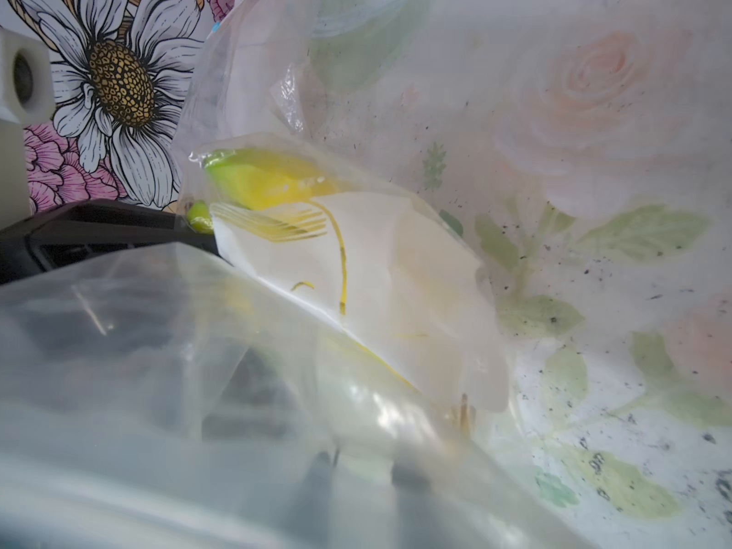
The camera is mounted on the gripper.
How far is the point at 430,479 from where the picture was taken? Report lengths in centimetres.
21.6 centimetres

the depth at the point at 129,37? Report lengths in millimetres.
449 millimetres

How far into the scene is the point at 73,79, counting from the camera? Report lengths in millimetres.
429 millimetres

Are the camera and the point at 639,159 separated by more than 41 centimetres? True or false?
false

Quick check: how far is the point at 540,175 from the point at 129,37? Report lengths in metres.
0.573 metres

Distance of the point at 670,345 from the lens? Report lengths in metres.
0.167 metres

